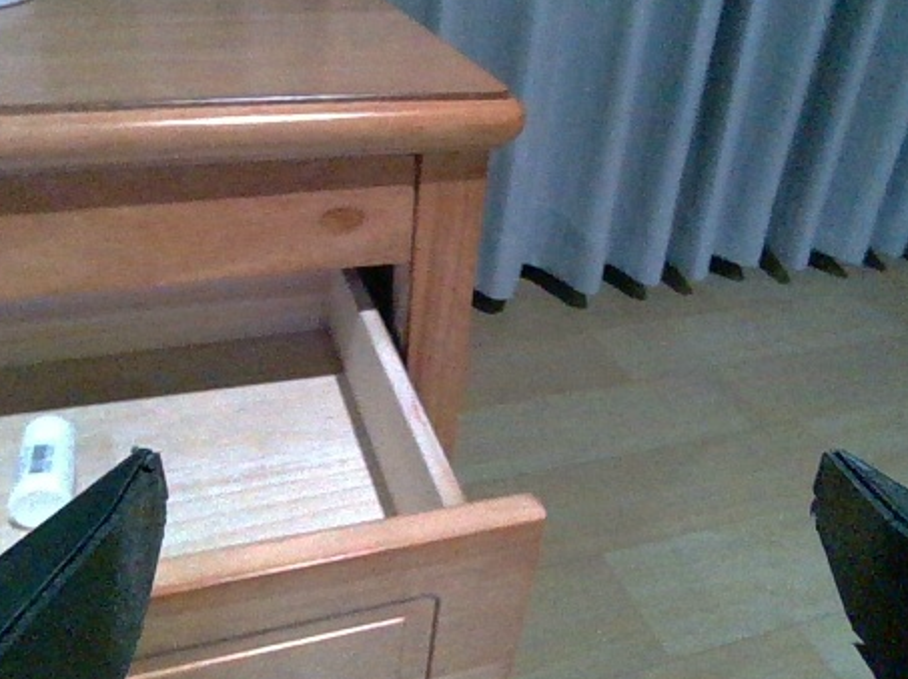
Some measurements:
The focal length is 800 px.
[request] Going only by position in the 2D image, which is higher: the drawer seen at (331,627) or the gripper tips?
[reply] The gripper tips
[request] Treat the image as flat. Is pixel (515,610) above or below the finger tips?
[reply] Below
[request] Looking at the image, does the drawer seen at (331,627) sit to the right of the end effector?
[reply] No
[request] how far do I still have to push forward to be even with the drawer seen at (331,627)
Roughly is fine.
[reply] 11 centimeters
